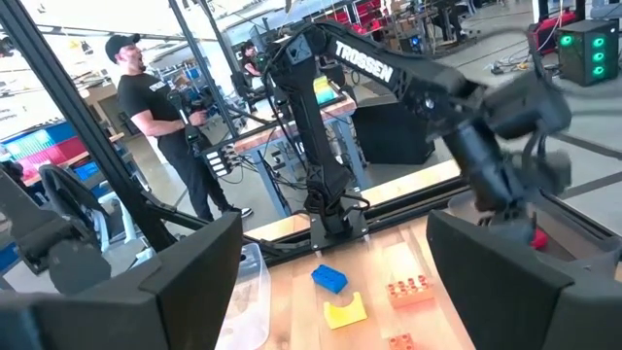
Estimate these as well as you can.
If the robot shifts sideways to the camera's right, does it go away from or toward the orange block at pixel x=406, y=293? toward
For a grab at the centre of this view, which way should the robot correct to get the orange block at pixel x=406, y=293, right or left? right
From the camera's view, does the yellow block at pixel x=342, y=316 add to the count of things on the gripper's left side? no
